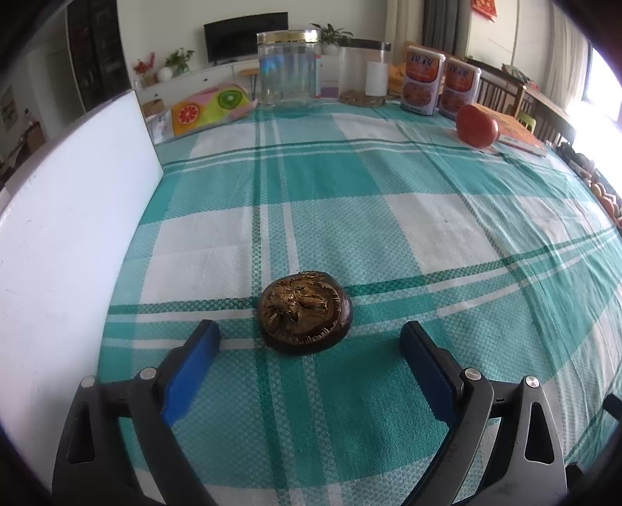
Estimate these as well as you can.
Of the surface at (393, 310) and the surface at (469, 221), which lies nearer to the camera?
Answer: surface at (393, 310)
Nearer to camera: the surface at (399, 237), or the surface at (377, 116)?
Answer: surface at (399, 237)
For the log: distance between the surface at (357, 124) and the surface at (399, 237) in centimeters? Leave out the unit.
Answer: 19.0
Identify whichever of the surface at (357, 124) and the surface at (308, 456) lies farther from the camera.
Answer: surface at (357, 124)
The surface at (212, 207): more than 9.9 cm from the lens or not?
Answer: yep
